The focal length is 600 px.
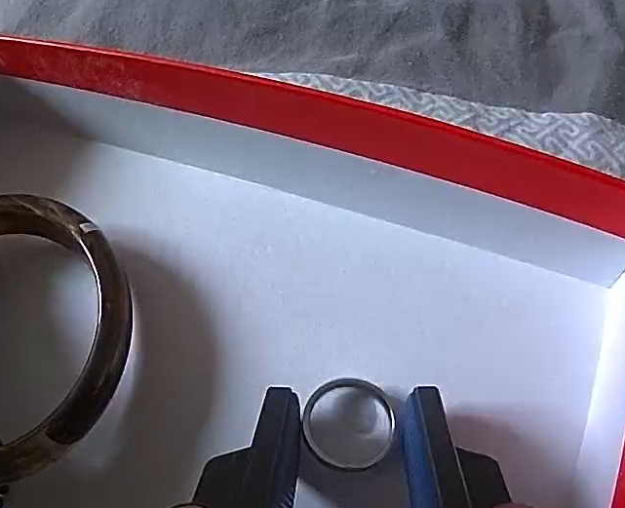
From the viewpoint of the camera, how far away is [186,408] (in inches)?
4.85

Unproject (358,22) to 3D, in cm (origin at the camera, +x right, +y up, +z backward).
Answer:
(1.4, 7.3, -18.1)

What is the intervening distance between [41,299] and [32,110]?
59mm

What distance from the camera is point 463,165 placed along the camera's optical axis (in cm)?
11.6

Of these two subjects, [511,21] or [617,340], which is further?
[511,21]

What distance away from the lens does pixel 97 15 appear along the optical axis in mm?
193

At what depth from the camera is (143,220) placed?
0.474 ft

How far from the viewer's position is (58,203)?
0.461ft

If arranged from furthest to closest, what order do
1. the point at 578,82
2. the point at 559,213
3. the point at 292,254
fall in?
the point at 578,82, the point at 292,254, the point at 559,213

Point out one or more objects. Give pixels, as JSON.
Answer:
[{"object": "small silver ring", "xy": [350, 423]}]

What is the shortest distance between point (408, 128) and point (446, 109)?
5.3 cm

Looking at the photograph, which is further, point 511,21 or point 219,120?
point 511,21

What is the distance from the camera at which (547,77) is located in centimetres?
16.6

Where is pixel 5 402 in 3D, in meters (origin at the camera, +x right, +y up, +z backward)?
(-0.072, -0.034, -0.125)

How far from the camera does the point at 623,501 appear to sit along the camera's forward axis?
0.290 ft

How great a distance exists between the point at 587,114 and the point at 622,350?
77mm

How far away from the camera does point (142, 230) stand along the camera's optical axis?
0.144 metres
